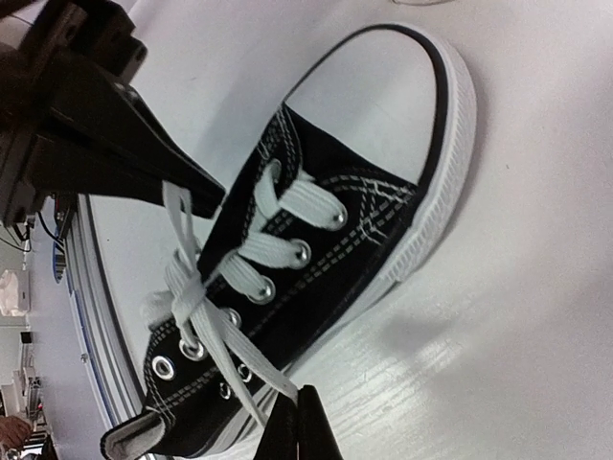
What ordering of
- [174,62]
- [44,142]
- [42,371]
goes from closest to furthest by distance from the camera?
[44,142]
[174,62]
[42,371]

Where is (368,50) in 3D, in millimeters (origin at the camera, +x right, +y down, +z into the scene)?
(24, -62, 101)

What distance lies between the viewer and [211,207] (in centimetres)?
13.2

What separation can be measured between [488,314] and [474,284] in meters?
0.013

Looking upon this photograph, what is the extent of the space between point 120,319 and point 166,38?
0.952 feet

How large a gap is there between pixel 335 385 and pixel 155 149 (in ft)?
0.411

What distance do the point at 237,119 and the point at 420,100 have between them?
136 mm

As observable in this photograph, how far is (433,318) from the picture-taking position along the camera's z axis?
118 millimetres

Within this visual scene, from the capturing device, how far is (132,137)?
10.4 cm

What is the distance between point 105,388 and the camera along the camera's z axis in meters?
0.264

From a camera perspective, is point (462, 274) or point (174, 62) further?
point (174, 62)

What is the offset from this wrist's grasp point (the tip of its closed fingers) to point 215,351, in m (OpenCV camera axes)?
(-0.028, -0.014, 0.001)

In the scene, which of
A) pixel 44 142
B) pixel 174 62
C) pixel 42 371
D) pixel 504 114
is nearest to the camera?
pixel 44 142

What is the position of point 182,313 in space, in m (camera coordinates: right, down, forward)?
(-0.038, 0.027, 0.101)

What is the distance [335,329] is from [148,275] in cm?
17.1

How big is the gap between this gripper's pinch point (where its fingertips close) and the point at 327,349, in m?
0.051

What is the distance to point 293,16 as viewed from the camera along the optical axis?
18.2 centimetres

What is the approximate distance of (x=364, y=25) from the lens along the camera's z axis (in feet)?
0.491

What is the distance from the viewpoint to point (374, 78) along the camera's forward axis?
0.097 m

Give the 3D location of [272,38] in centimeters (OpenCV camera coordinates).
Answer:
(-1.8, -12.5, 19.0)

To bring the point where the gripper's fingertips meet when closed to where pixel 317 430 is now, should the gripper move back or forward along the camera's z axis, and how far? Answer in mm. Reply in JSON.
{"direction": "back", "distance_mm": 26}

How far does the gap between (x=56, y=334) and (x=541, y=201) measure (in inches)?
23.62

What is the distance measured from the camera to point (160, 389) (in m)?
0.110

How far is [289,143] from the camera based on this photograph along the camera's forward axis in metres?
0.117

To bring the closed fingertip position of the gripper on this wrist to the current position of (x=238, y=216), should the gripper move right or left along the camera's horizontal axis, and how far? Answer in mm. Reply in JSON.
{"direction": "left", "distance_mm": 28}

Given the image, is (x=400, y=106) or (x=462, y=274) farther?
(x=462, y=274)

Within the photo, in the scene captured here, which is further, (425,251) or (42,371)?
(42,371)
